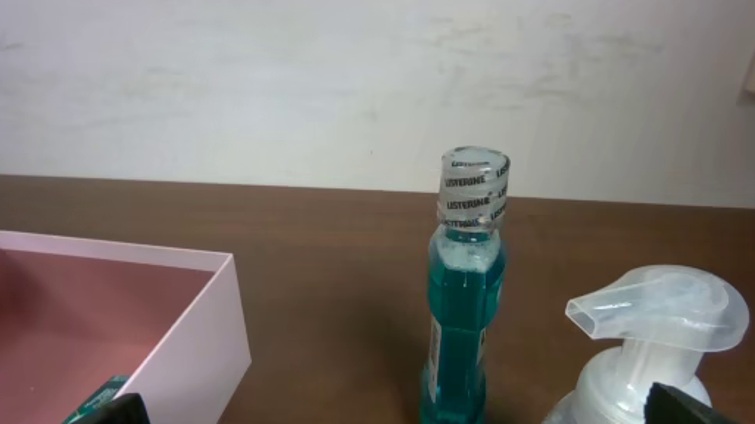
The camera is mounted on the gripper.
Q1. If you stood in front of the camera, facing it, which way, right or left, would you turn your head to look straight at the small bottle at [671, 309]?
A: left
B: right
A1. A

Q2. When swapping the small bottle at [671, 309] and the blue mouthwash bottle at [465, 246], which object travels toward the left of the frame: the small bottle at [671, 309] or the blue mouthwash bottle at [465, 246]?
A: the small bottle
B: the blue mouthwash bottle
A2. A

